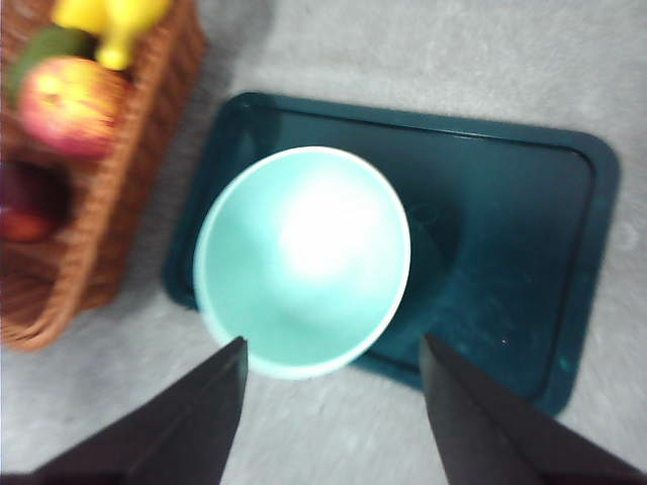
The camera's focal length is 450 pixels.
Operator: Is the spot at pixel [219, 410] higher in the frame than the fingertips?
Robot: no
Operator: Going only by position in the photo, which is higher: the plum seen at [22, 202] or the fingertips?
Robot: the plum seen at [22, 202]
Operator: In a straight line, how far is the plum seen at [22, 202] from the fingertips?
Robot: 30.1 cm
